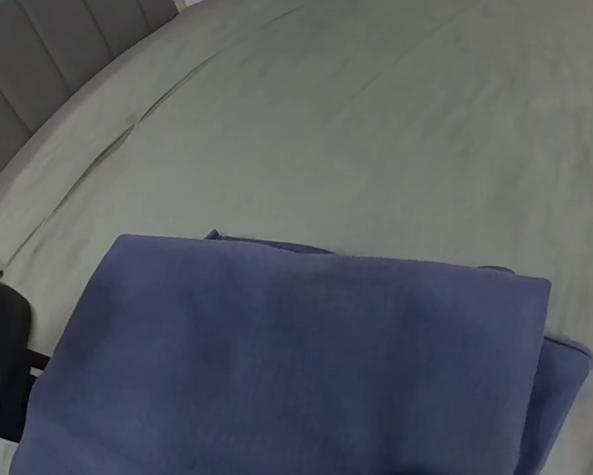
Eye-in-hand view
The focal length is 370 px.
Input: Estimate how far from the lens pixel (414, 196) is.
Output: The camera is 19.6 cm from pixel (414, 196).
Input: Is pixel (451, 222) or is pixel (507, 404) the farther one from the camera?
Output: Pixel (451, 222), it's more distant.
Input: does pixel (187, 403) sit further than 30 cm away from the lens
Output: No.
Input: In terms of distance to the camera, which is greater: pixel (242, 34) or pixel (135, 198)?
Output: Pixel (242, 34) is the farther one.
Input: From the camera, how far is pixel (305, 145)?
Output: Estimated at 25.8 cm.
